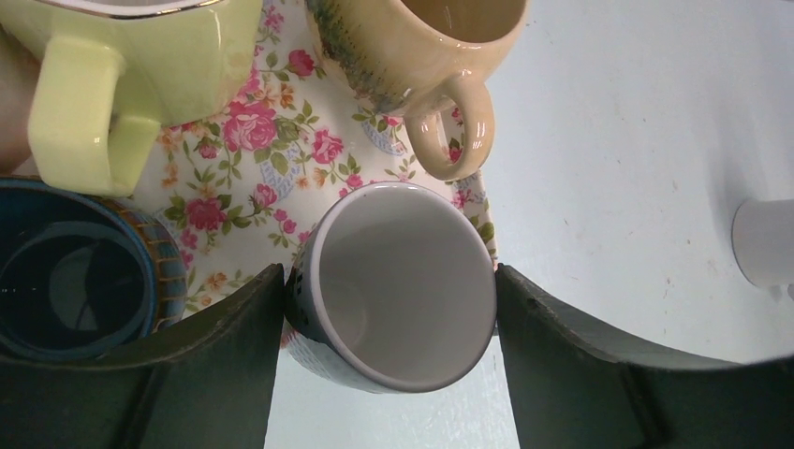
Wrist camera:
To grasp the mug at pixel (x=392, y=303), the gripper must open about 6.7 cm.
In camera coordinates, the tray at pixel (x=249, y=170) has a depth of 20.9 cm.
